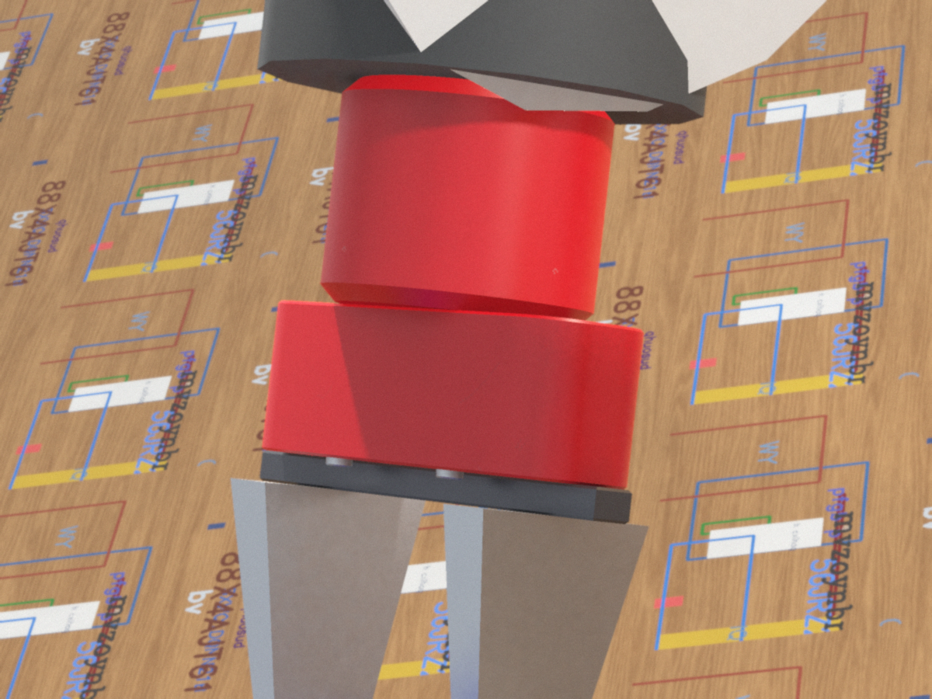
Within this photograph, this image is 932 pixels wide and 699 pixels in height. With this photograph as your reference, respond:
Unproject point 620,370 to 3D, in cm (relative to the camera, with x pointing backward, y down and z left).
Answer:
(-68.5, 0.4, -2.7)

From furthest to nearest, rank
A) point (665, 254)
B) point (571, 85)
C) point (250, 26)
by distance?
point (250, 26) → point (665, 254) → point (571, 85)

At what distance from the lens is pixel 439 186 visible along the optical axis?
0.694m

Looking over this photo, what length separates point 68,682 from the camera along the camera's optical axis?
2801mm

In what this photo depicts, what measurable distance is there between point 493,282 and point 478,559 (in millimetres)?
52

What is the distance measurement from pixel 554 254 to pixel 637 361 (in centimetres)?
2.6

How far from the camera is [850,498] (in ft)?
8.978

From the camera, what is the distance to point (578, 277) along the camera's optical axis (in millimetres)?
705

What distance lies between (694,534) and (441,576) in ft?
0.612

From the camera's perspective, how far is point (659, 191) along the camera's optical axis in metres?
3.114

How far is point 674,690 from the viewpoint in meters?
2.620

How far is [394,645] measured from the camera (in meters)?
2.738

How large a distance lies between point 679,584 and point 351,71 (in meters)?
2.023

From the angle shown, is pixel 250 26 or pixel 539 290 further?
pixel 250 26

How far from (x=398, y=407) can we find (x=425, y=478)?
0.016 m

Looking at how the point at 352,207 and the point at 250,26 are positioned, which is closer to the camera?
the point at 352,207

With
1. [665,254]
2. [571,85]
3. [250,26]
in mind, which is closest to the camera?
[571,85]

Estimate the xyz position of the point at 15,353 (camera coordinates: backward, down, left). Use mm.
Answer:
(-3170, 4, 369)

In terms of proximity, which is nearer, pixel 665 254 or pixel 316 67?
pixel 316 67

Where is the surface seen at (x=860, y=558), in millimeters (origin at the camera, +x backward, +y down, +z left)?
(-2681, 144, -273)

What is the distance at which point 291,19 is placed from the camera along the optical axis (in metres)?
0.699

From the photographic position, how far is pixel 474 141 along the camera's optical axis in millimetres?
694
